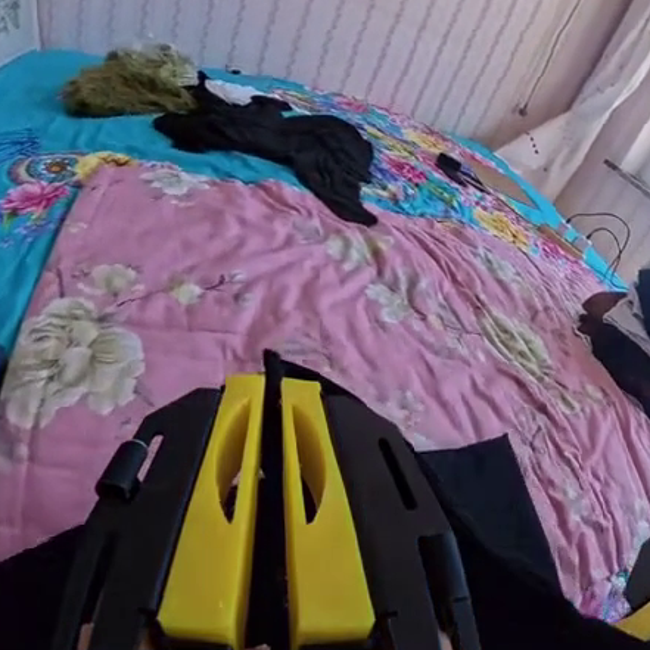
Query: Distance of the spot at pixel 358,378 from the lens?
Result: It's 57.7 cm away.
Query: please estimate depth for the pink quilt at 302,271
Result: Looks like 71.9 cm.
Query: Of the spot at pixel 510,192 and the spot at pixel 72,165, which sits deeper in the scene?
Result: The spot at pixel 510,192 is further away.
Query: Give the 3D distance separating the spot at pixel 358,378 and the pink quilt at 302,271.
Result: They're about 23.4 cm apart.
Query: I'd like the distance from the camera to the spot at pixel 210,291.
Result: Roughly 60.6 cm.
